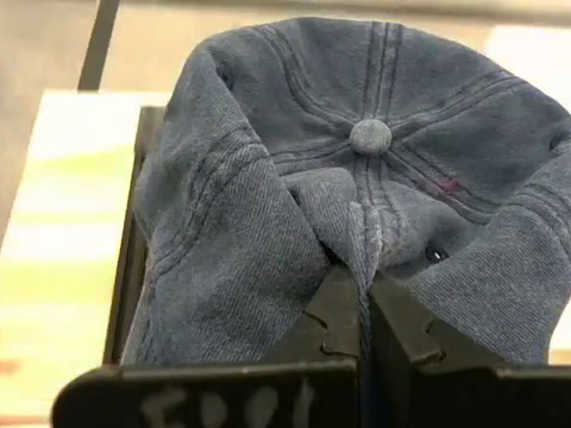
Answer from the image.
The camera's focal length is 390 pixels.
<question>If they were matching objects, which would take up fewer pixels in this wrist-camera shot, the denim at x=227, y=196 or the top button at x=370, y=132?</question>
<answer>the top button</answer>
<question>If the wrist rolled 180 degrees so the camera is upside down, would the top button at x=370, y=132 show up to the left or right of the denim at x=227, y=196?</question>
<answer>left</answer>
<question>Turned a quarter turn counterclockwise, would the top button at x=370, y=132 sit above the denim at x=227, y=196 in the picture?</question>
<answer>yes</answer>
